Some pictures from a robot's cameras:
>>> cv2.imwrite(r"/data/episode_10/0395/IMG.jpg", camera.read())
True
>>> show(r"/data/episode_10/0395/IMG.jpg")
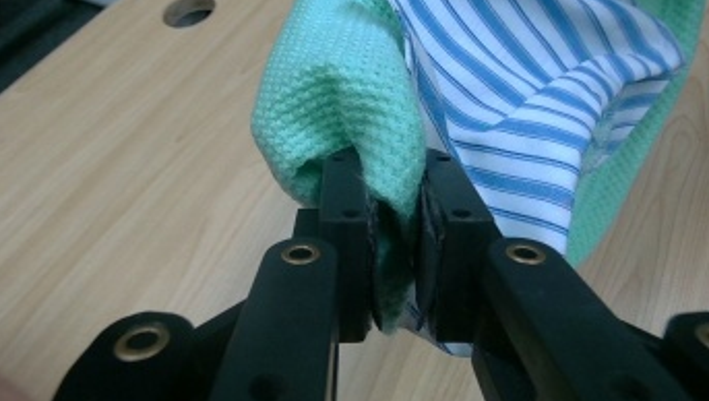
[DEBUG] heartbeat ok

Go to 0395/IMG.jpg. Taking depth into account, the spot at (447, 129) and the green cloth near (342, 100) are 1.5in apart.
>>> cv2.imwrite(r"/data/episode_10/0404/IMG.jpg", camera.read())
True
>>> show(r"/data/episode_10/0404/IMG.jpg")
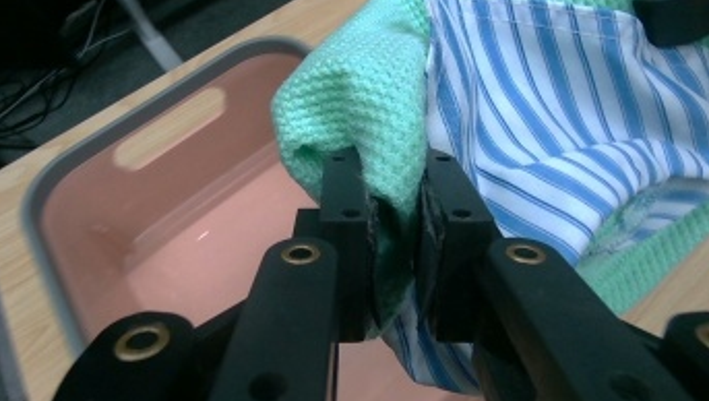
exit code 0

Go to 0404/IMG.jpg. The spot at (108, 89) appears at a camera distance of 61.6in.
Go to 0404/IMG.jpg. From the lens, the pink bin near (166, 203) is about 12.9in away.
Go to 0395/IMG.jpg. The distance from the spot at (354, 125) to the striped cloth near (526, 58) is 2.4in.
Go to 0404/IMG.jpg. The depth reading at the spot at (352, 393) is 9.8in.
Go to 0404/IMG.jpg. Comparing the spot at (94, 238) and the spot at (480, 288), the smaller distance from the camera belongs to the spot at (480, 288).
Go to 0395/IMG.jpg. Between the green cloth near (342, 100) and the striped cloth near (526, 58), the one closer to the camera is the green cloth.
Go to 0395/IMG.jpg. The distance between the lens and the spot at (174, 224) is 11.2in.
